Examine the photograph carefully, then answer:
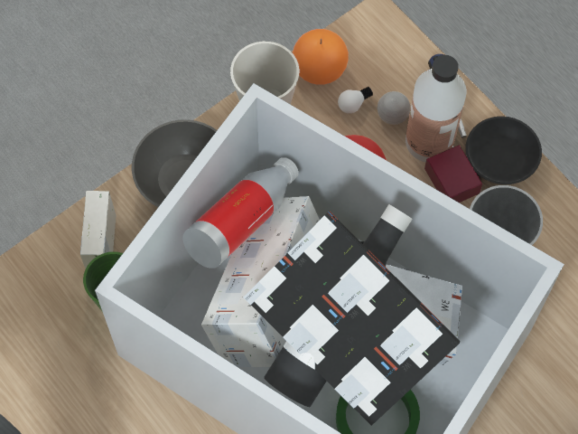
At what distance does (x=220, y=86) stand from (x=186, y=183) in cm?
104.6

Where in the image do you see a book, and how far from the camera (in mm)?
(351, 318), 1439 mm

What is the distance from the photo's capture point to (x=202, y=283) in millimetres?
1683

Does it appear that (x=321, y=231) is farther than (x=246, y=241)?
No

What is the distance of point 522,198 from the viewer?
163.1 cm

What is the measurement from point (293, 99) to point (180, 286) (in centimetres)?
29.9

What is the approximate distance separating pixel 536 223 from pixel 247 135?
35.8 centimetres

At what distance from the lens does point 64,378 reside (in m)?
1.637

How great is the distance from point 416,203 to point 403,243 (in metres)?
0.123

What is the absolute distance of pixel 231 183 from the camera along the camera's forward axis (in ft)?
5.373

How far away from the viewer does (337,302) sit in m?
1.439

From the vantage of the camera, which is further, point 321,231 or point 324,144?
point 324,144

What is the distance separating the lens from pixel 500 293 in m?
1.586

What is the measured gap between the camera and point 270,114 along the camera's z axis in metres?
1.557

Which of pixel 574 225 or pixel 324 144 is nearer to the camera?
pixel 324 144

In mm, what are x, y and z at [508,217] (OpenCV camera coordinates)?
(270, 1, 1677)

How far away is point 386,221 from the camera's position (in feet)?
4.815

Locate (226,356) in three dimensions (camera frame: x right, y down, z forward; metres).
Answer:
(-0.070, 0.156, 1.527)
